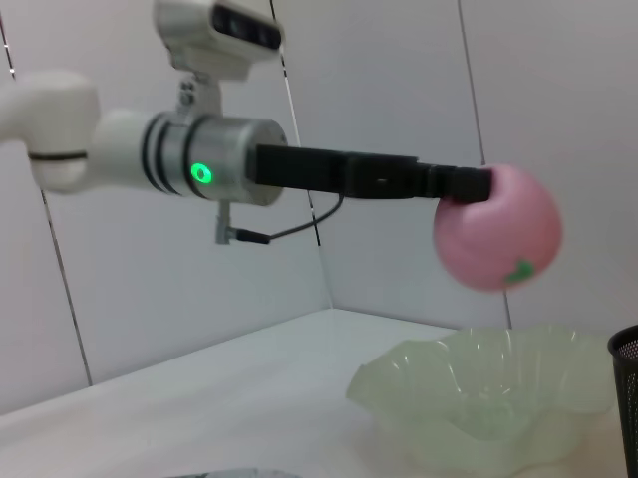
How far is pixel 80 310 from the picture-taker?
0.84 meters

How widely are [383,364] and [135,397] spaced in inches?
14.57

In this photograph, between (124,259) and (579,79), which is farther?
(124,259)

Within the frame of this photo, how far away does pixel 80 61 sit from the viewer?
0.82 m

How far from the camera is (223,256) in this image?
3.100ft

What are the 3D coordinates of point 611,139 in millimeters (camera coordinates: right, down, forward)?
(259, -91, 553)

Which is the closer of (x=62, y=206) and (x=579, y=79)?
(x=579, y=79)

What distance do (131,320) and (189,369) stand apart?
4.63 inches

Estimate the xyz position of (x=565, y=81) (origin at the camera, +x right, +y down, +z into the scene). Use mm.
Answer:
(227, -151, 577)

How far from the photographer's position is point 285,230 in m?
0.99

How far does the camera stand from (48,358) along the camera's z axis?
824 mm

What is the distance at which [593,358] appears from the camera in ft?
1.63

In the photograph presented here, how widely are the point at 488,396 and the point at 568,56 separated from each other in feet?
1.06

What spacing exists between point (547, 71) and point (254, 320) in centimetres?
59.0

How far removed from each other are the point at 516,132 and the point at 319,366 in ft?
1.18

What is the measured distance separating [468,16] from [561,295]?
31.4 cm

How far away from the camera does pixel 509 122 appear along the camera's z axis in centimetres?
64.1

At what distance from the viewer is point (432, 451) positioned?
1.475 ft

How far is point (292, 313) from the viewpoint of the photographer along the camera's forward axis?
1014 millimetres

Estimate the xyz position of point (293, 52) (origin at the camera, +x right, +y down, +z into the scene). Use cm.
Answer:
(-5.0, -29.4, 94.4)
